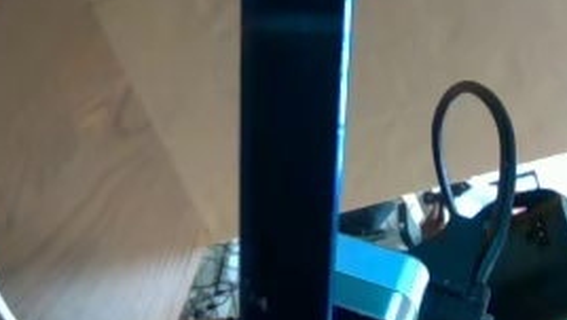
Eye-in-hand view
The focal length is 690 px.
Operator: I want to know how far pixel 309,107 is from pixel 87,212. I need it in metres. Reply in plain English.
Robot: The Euclidean distance from pixel 309,107 to pixel 87,212 measures 0.761 m.
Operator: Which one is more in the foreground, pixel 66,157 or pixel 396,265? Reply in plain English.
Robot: In the comparison between pixel 66,157 and pixel 396,265, the closer to the camera is pixel 396,265.
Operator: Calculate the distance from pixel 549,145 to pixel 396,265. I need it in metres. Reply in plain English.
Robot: The 3D distance between pixel 549,145 and pixel 396,265 comes to 0.787 m.
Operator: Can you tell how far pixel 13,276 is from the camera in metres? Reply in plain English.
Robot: The range from the camera to pixel 13,276 is 0.645 m.
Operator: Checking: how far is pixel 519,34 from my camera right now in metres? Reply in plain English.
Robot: The estimated depth of pixel 519,34 from the camera is 0.829 m.
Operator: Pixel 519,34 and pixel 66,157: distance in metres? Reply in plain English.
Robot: In the real scene, pixel 519,34 and pixel 66,157 are separated by 0.554 m, point to point.
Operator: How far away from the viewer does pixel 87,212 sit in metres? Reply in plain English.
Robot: The distance between the lens and pixel 87,212 is 0.783 m.
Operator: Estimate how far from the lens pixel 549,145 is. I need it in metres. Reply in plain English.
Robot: The scene depth at pixel 549,145 is 0.902 m.
